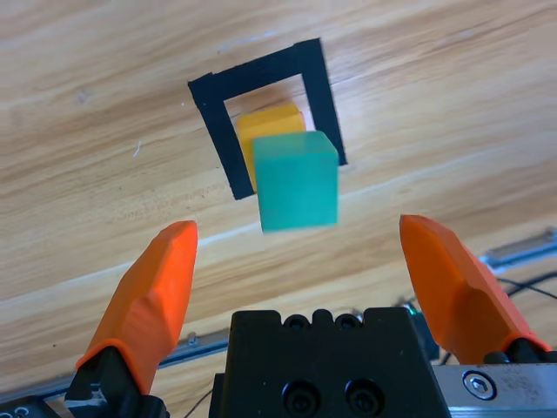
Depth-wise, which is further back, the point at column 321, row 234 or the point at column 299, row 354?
The point at column 321, row 234

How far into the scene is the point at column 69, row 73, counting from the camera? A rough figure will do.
24 cm

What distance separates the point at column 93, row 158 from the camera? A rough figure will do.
27 cm

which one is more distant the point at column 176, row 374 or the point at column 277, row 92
The point at column 176, row 374

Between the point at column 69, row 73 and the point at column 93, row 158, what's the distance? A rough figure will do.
6 cm

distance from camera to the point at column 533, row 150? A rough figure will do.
30 cm

